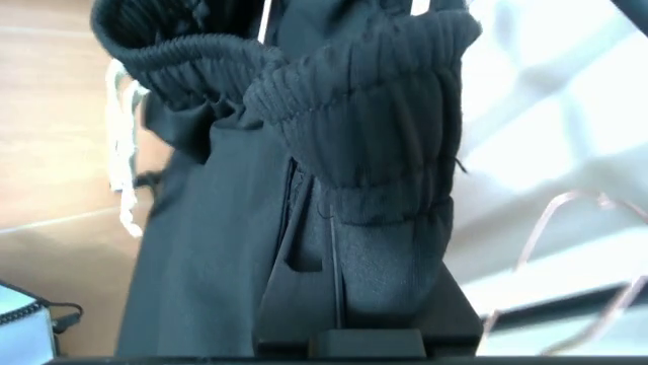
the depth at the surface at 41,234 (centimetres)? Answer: The depth is 99.0 cm.
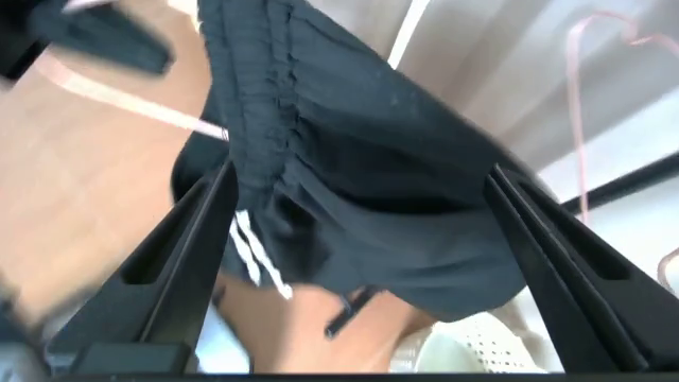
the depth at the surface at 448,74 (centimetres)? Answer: The depth is 77.3 cm.
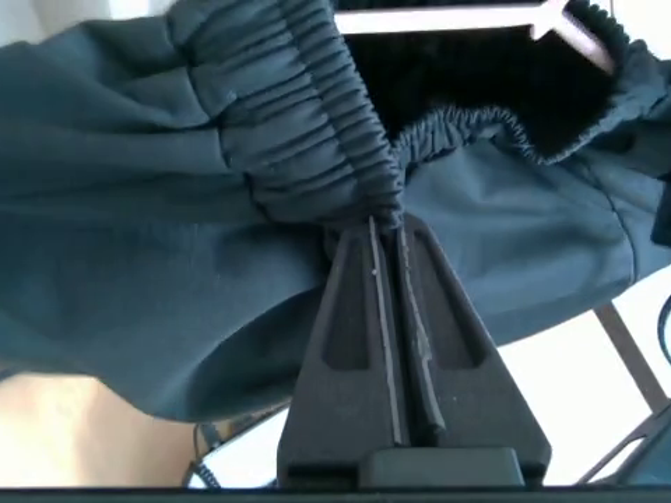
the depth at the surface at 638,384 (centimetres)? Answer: The depth is 151.5 cm.
